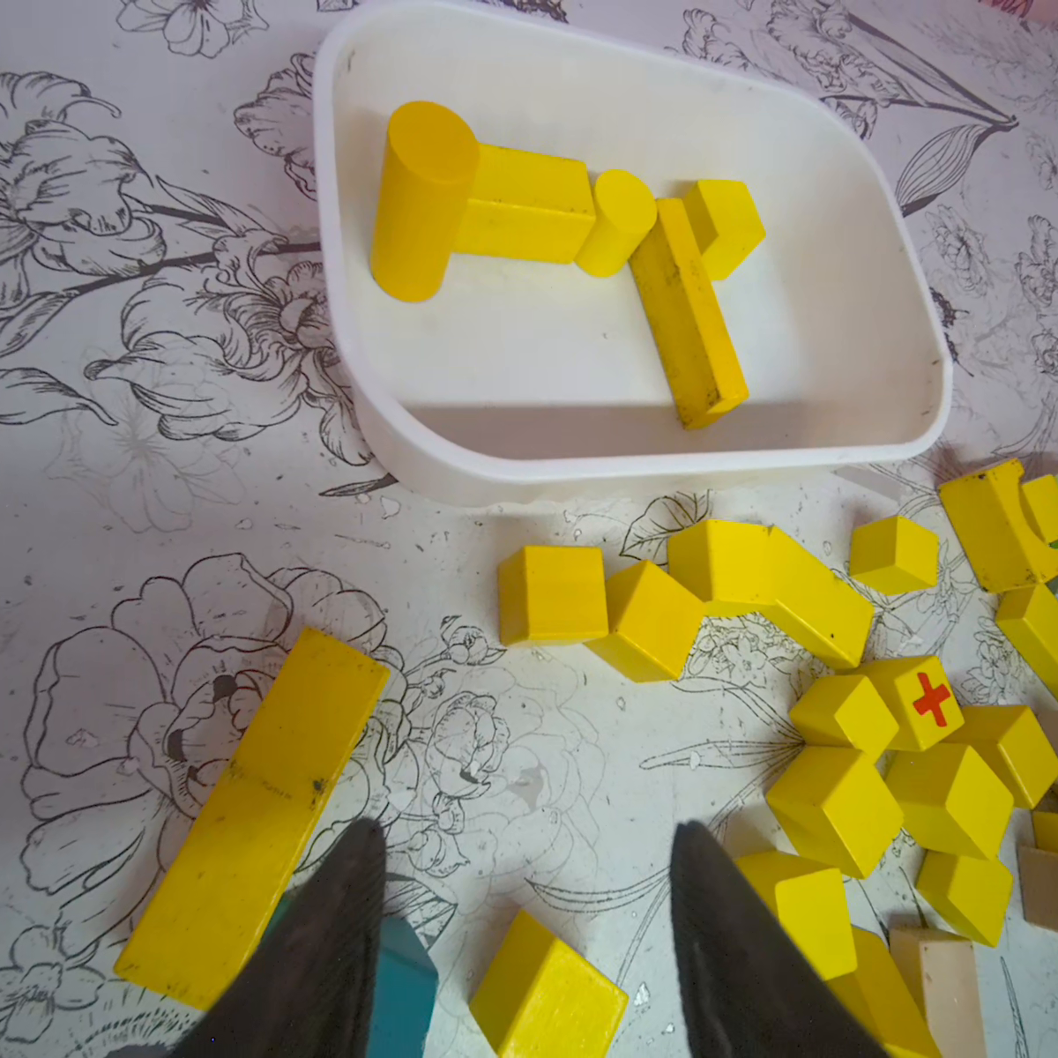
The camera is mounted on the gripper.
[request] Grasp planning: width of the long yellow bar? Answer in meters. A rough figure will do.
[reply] approx. 0.03 m
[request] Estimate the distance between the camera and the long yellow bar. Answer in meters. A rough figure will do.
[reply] approx. 0.16 m
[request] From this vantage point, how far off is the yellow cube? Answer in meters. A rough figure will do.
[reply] approx. 0.16 m
